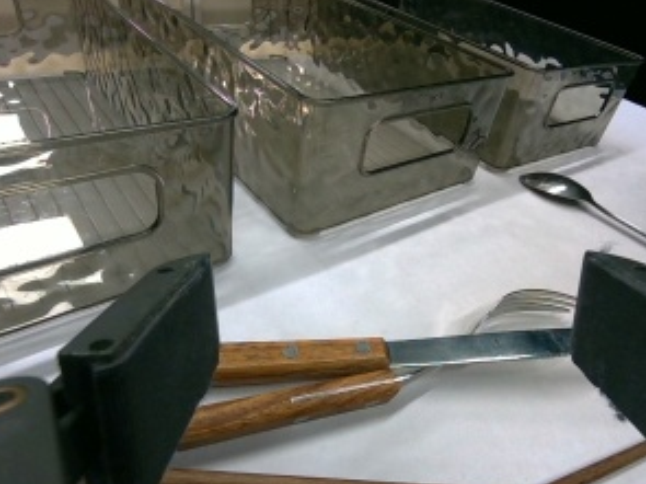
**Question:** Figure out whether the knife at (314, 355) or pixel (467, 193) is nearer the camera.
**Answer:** knife at (314, 355)

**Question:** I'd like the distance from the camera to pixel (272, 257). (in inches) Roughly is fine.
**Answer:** 9

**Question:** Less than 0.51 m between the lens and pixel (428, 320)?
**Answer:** yes

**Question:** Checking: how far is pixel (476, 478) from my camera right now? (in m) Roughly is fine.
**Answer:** 0.16

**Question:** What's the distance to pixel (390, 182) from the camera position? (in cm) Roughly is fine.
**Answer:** 27

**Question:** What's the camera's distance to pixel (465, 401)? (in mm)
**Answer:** 184

